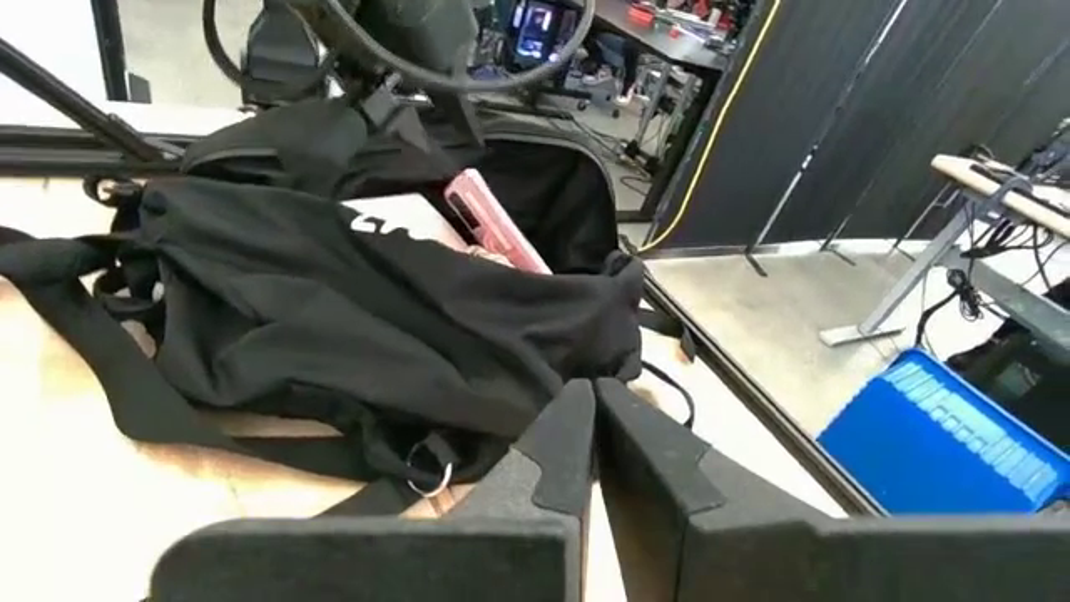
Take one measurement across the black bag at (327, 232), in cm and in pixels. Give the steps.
Real size ≈ 24.1 cm
Edges: (300, 466), (343, 104)
Size in the image = √((343 − 300)² + (466 − 104)²) = 365 px
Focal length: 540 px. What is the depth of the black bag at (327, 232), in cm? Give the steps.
Distance = focal length × real size / size in the image = 540 × 24.1 / 365 = 35.7 cm
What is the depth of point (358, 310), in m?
0.371
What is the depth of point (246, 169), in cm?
47.7
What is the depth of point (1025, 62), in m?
3.039
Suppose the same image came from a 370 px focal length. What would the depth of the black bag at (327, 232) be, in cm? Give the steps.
Distance = focal length × real size / size in the image = 370 × 24.1 / 365 = 24.4 cm
